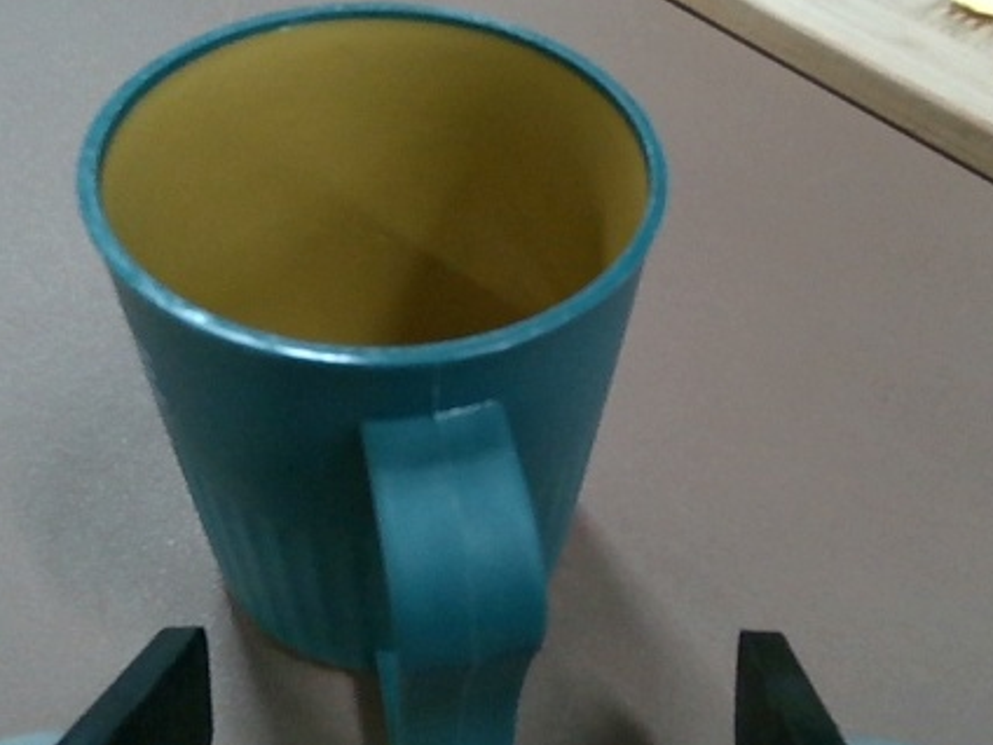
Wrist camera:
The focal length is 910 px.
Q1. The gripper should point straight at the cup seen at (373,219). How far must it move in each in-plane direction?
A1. 21 mm left and 85 mm up.

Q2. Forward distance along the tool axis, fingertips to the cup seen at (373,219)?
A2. 23 mm.

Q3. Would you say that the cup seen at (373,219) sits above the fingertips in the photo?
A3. Yes.

